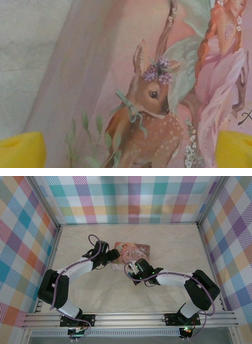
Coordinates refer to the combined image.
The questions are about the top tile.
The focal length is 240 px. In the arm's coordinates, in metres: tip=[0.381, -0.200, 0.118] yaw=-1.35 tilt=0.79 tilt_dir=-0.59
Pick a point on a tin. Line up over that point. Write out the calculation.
Tin: pixel (120, 47)
Spot straight below the gripper: (115, 137)
Offset right in the picture ≈ 0.003 m
Offset up in the picture ≈ 0.039 m
Picture right, in the arm's axes = (cos(yaw), sin(yaw)) = (cos(-1.35), sin(-1.35)) = (0.219, -0.976)
Picture up, in the arm's axes = (-sin(yaw), cos(yaw)) = (0.976, 0.219)
Move = offset right × picture right + offset up × picture up = 0.003 × (0.219, -0.976) + 0.039 × (0.976, 0.219) = (0.039, 0.006) m
Target = tip + move = (0.381, -0.200) + (0.039, 0.006) = (0.420, -0.194) m
Length of the move = √(0.039² + 0.006²) = 0.039 m
Lined up to begin with (within 0.02 m)? 0.039 ≥ 0.02, so no
